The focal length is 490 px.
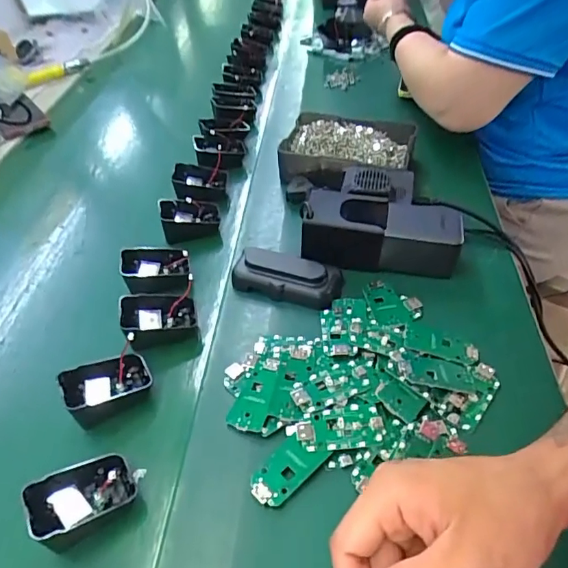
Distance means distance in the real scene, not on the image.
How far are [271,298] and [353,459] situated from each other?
0.179 m

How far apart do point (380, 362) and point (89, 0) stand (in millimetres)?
1369

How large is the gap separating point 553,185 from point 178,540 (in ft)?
2.178

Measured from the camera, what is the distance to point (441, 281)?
0.493 m

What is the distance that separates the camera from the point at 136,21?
1248mm

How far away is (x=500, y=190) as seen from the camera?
0.708 meters

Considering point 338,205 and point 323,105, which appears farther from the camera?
point 323,105

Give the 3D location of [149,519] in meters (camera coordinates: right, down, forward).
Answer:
(-0.098, 0.172, 0.361)

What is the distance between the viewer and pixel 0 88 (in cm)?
73.8

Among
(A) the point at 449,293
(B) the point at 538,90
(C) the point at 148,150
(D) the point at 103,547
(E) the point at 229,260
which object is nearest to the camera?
(D) the point at 103,547

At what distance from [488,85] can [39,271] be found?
2.001 feet

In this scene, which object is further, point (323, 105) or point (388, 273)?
point (323, 105)

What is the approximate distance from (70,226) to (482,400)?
512mm

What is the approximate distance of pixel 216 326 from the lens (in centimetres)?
46.9

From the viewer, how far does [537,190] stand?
70.3cm

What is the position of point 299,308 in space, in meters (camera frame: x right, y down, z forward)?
(0.015, 0.024, 0.478)

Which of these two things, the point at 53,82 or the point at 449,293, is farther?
the point at 53,82

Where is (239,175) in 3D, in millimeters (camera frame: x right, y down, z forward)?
(-63, -152, 688)

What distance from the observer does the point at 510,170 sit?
686 mm

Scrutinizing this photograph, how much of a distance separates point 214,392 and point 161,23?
1121 mm

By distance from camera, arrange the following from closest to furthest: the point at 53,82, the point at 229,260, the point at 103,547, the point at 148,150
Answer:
the point at 103,547 → the point at 229,260 → the point at 148,150 → the point at 53,82

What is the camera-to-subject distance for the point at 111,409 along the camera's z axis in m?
0.402

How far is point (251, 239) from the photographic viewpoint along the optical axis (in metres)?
0.555
